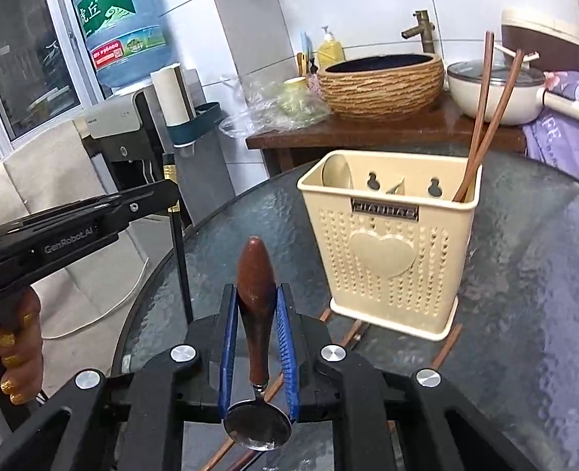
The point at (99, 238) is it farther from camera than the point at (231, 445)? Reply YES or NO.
NO

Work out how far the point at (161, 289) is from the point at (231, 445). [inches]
10.6

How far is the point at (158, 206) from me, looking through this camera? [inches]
7.2

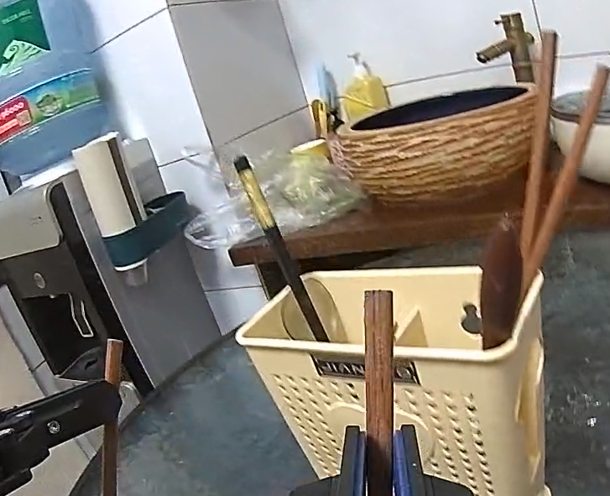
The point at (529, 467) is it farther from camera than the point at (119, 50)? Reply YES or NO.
NO

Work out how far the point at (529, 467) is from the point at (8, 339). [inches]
44.9

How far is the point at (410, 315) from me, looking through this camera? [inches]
10.7

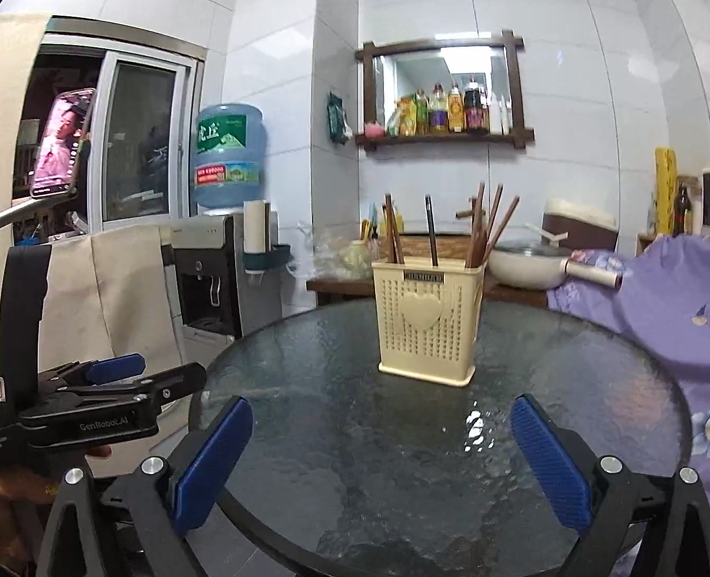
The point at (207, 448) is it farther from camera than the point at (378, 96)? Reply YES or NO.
NO

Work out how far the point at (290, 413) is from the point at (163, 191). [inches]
46.5

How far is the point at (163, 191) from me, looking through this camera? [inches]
44.2

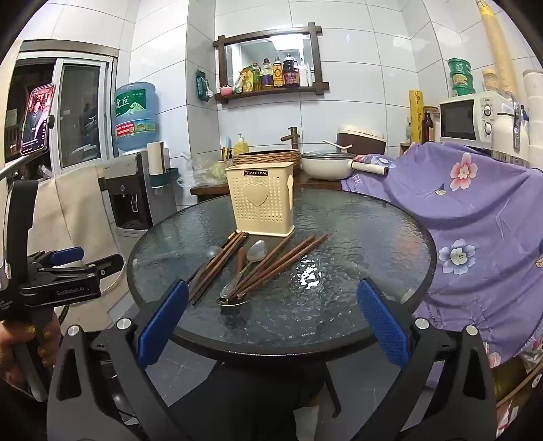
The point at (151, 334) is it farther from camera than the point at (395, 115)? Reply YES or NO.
NO

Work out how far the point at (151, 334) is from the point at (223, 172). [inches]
43.1

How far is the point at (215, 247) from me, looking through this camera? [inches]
15.8

